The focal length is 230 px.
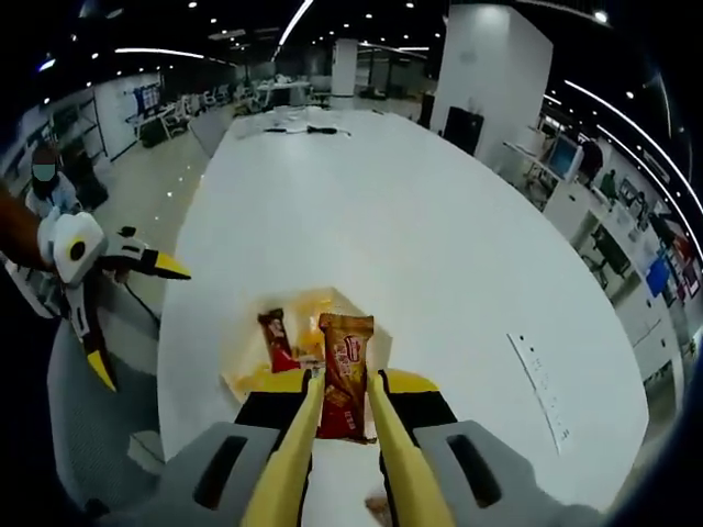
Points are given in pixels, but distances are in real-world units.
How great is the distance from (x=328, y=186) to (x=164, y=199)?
9.626 feet

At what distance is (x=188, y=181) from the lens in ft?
8.253

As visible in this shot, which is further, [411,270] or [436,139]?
[436,139]

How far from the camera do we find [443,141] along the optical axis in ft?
3.528

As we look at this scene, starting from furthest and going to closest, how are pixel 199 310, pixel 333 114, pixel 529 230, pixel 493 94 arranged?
1. pixel 493 94
2. pixel 333 114
3. pixel 529 230
4. pixel 199 310

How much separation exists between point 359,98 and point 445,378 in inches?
251.01

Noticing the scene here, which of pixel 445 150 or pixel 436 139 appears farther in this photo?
pixel 436 139

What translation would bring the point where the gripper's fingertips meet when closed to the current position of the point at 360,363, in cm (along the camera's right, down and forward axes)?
(-0.3, 0.1, 0.1)

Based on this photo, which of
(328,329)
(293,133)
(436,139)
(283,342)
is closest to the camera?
(328,329)

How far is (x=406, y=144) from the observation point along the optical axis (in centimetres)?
92.2

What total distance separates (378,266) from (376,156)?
0.541m

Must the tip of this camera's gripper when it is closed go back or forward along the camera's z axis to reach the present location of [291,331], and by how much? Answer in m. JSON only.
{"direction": "forward", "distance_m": 0.184}

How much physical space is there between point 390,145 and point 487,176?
0.442 metres

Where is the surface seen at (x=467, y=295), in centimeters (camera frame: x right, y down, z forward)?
(22.1, 5.0, 38.6)

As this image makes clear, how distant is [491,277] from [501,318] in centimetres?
10.3

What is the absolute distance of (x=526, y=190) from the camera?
207.1 centimetres

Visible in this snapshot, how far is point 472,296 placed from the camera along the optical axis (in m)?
0.386

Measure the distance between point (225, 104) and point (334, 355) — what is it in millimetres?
6763

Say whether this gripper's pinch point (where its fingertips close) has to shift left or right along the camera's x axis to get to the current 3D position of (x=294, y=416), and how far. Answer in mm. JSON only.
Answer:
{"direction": "left", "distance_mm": 29}

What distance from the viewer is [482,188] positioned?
71.1cm

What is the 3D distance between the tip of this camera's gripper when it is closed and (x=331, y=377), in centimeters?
2.2

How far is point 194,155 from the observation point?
3136 mm

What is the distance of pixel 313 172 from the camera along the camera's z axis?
25.28 inches

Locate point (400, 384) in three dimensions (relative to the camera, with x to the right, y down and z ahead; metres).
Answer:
(0.022, 0.048, 0.085)

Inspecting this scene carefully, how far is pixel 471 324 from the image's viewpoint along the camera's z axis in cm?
34.6

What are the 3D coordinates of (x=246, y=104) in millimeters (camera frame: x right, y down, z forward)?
(-2518, -4114, 4354)

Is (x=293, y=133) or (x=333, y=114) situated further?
(x=333, y=114)
